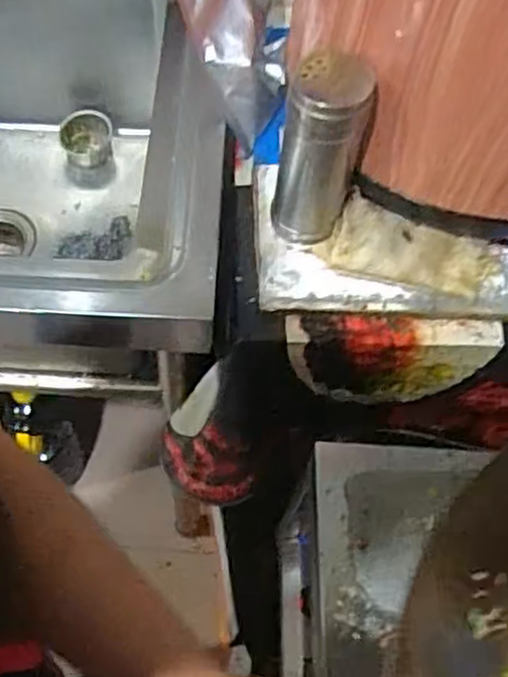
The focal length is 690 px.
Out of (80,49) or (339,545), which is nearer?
(339,545)

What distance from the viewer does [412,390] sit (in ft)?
2.28

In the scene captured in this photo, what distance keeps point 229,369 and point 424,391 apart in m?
0.19

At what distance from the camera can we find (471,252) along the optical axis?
25.67 inches

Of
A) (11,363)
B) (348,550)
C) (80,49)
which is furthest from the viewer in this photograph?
(80,49)

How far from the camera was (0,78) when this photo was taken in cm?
92.6

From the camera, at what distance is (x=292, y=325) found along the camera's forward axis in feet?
2.03

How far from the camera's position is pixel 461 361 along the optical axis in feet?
2.12

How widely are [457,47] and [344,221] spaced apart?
17.0 centimetres

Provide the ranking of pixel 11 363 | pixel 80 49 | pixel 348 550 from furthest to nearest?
pixel 80 49 → pixel 11 363 → pixel 348 550

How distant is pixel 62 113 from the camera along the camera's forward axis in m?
0.97

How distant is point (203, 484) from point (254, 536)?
0.272 ft

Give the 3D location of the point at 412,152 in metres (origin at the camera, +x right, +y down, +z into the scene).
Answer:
(0.121, -0.144, 0.596)

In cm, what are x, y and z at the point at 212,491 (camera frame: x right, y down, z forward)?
(-5.0, 17.4, 76.7)

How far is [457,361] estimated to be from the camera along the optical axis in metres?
0.65

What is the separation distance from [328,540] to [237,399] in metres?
0.17

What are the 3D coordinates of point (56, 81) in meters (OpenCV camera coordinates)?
(-0.270, -0.342, 0.941)

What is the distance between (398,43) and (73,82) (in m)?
0.51

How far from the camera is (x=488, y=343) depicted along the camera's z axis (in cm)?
63.6

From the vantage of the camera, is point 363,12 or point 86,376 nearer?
point 363,12

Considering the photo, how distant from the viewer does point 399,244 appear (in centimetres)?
64.3

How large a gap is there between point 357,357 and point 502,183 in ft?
0.58
